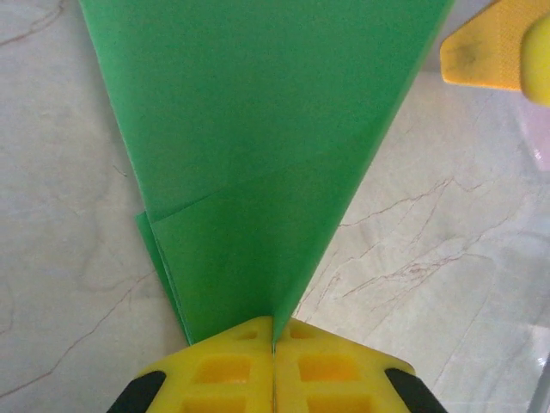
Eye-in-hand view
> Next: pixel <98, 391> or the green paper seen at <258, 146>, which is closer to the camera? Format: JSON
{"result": "pixel <98, 391>"}
